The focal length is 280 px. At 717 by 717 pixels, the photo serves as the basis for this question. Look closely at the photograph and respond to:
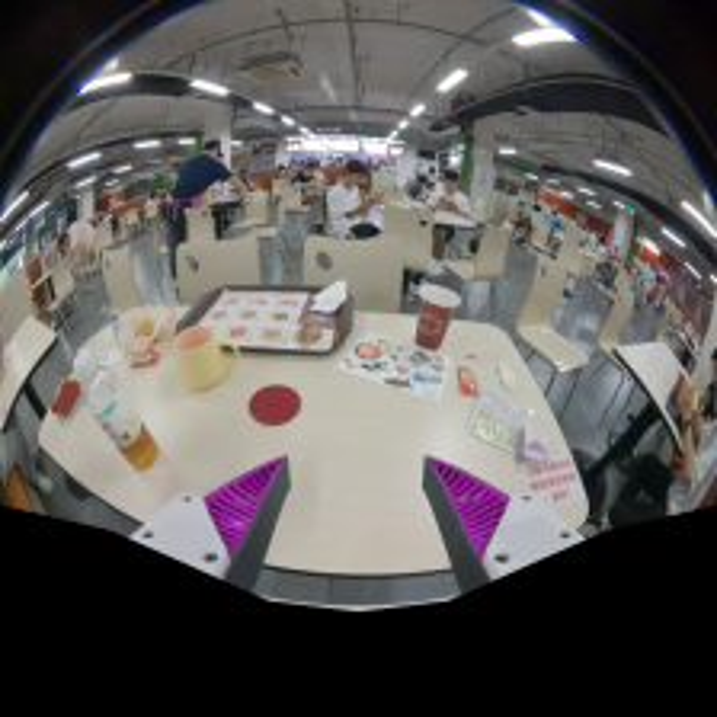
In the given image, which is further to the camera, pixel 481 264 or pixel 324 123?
pixel 324 123

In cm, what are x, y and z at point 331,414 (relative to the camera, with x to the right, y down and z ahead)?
(-4.5, 9.3, 45.3)

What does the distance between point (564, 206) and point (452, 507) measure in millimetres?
8477

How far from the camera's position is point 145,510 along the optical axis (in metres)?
0.262

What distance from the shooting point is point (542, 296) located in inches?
51.14

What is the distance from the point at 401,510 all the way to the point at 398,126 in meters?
8.295

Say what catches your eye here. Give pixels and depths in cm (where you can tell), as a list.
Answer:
- bottle (123, 420)
- dark red coaster (276, 408): 45.0 cm
- clear plastic bag (497, 417)
- yellow cup (203, 360): 43.3 cm
- red cup (427, 321): 57.6 cm
- pale counter (337, 449): 40.0 cm

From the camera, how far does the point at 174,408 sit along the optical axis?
0.421 meters

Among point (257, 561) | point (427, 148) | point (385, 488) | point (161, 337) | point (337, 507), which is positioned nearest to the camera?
point (257, 561)

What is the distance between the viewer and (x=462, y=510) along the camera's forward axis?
0.097 meters

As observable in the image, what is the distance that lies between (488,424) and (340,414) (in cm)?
25.9

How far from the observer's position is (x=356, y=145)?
5894mm

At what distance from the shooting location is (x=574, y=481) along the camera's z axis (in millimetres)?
342

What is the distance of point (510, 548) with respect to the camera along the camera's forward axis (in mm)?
62

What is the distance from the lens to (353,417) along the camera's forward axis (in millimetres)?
451

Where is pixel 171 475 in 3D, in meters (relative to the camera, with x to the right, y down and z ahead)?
(-0.283, 0.177, 0.321)

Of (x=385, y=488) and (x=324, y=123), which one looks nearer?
(x=385, y=488)

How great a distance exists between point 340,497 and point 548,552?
1.060 feet
